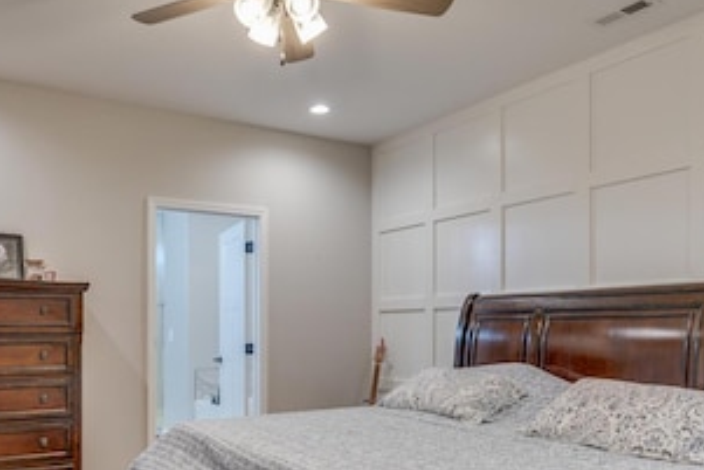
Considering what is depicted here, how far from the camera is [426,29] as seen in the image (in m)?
3.57

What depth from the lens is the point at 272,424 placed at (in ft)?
9.73

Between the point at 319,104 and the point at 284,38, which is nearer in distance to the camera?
the point at 284,38

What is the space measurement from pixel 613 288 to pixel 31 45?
338 centimetres

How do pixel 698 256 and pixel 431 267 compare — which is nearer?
pixel 698 256

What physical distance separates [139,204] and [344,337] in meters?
1.95

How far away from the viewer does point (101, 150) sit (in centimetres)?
432

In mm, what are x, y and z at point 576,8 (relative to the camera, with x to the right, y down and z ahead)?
(1029, -1037, 3473)

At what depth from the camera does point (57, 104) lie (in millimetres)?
4183

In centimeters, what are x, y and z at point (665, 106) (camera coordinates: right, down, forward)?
(155, -61, 370)

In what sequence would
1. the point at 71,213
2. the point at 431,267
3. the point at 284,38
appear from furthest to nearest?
the point at 431,267 > the point at 71,213 > the point at 284,38

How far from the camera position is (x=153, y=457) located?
282cm

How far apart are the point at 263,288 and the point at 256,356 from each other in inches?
20.4

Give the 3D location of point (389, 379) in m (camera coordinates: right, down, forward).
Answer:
(0.28, 1.17, 5.17)

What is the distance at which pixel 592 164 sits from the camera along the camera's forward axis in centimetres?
398

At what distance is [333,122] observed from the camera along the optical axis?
503 cm

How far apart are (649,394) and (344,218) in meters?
3.03

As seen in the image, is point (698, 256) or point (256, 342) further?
point (256, 342)

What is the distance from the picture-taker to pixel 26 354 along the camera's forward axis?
345 cm

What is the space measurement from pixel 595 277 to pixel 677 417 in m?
1.47

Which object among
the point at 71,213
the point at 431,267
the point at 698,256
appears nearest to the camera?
the point at 698,256

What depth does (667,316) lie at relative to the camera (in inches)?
134

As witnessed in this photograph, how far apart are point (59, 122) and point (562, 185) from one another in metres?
3.13
